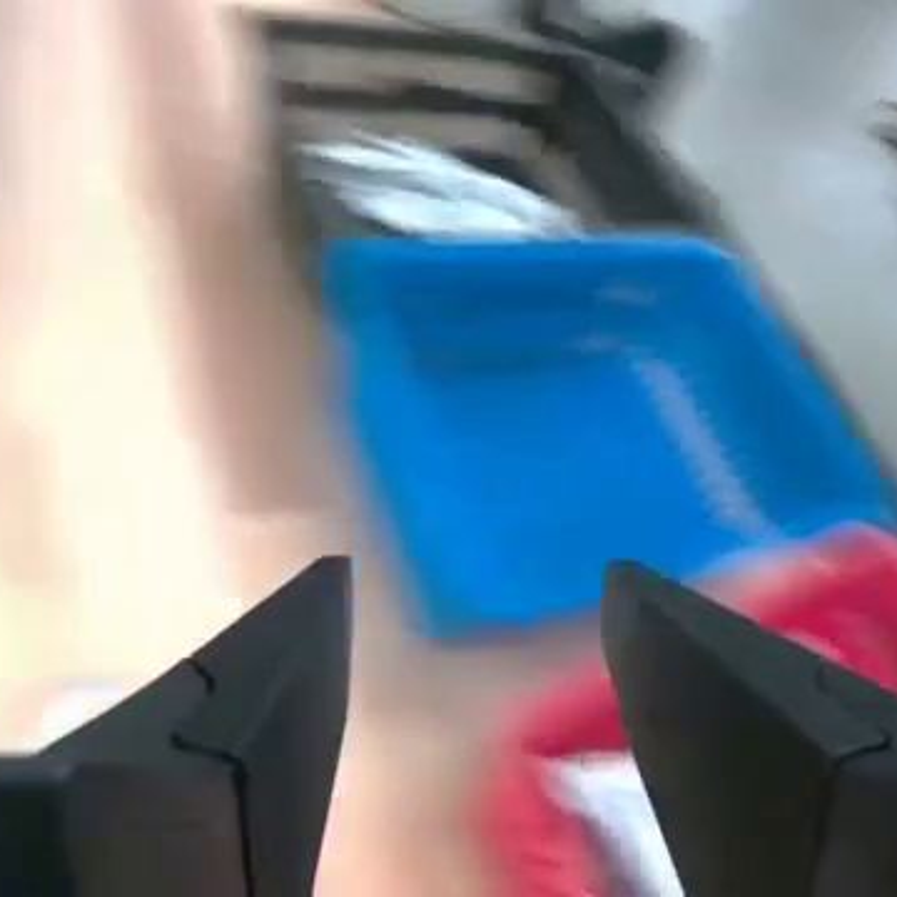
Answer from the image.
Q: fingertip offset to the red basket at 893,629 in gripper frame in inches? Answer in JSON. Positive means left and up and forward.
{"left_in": -5.4, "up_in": -3.1, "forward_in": 4.4}
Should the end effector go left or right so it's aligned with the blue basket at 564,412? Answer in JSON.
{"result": "right"}
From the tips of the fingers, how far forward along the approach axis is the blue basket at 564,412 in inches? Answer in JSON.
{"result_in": 7.5}
